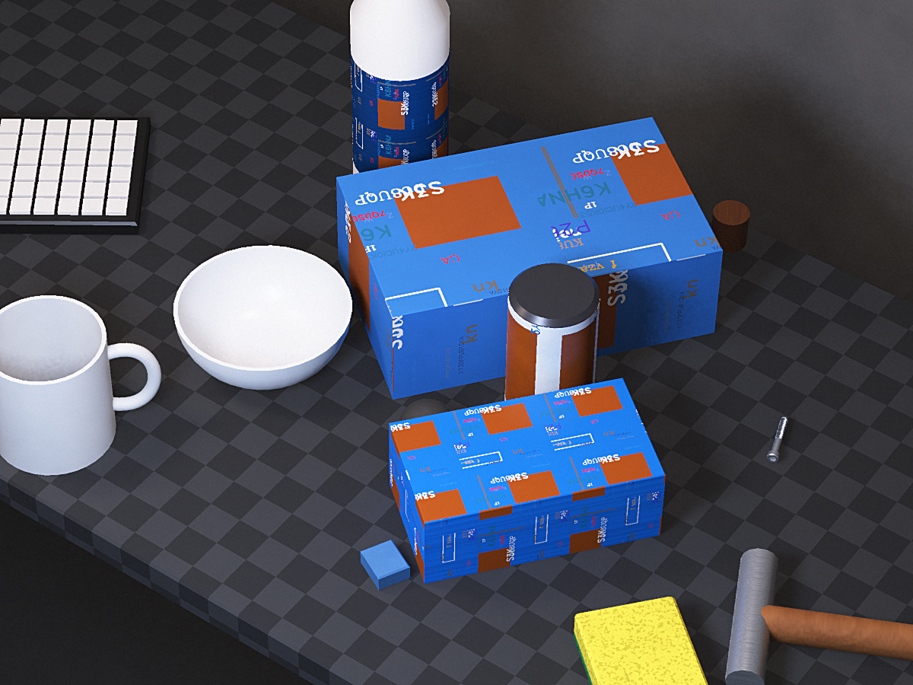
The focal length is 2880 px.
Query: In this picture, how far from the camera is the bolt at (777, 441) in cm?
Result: 212 cm
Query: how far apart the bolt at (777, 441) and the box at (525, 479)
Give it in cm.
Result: 22 cm
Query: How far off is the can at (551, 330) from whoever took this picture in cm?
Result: 205 cm
